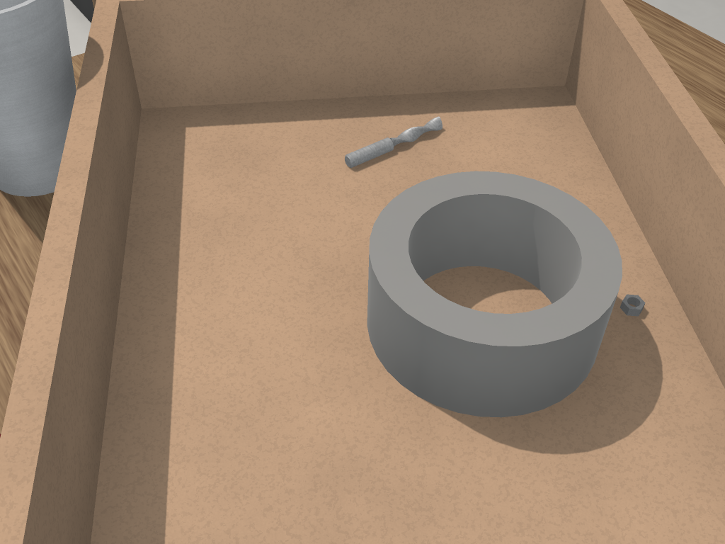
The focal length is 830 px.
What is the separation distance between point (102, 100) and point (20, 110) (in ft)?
0.17

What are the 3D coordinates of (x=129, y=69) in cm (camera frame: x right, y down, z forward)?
(-13.7, -11.9, 48.9)

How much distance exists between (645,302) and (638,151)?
8.7 centimetres

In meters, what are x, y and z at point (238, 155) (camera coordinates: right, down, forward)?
(-0.073, -0.069, 0.489)

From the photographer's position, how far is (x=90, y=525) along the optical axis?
31.9 centimetres

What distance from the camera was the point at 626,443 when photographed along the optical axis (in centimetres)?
35.3

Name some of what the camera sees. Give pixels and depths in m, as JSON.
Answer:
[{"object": "nut", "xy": [634, 302], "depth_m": 0.408}]

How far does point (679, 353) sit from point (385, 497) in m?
0.16

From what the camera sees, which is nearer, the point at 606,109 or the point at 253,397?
the point at 253,397

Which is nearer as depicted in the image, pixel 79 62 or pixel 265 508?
pixel 265 508

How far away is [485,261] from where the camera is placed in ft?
1.39

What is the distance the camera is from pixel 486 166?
0.48m

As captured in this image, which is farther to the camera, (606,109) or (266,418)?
(606,109)

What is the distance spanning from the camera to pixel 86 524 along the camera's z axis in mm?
314

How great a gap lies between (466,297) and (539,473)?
0.331 feet

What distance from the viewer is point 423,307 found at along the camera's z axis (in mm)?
341

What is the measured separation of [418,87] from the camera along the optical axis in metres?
0.54

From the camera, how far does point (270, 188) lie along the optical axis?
1.537 feet
